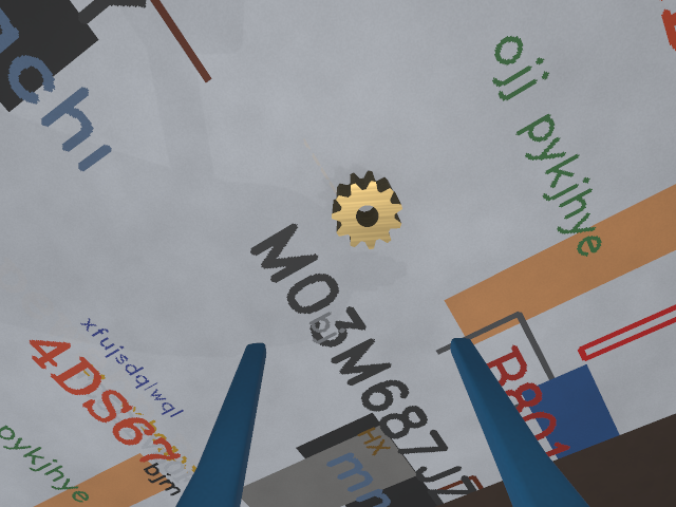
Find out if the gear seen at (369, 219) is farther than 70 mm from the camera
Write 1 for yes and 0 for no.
1
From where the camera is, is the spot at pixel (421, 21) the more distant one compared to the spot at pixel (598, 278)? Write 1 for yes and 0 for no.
0
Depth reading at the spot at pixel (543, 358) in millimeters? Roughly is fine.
190 mm
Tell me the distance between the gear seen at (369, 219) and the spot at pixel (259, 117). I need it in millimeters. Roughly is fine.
57 mm
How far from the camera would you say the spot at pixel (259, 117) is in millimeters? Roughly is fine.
153 mm
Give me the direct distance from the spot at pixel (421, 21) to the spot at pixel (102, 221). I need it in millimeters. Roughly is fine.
148 mm
